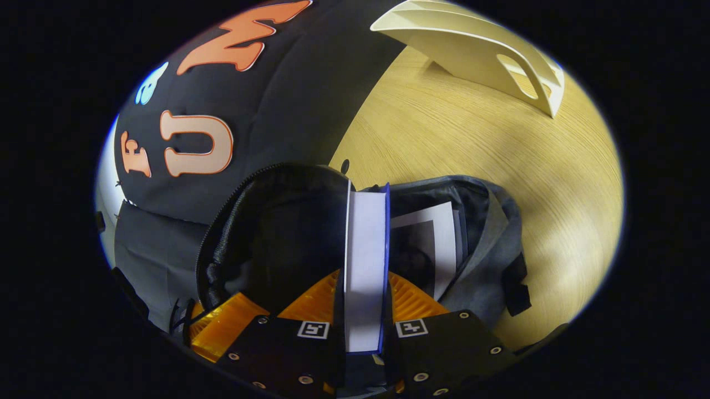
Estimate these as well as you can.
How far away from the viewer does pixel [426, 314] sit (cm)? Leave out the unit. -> 7.5
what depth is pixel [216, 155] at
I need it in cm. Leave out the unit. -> 45.0
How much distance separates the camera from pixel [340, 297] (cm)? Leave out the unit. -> 10.3
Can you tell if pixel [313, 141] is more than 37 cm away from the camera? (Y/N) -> Y
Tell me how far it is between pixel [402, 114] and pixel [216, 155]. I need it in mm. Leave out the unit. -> 594
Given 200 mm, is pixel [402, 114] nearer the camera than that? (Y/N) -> N
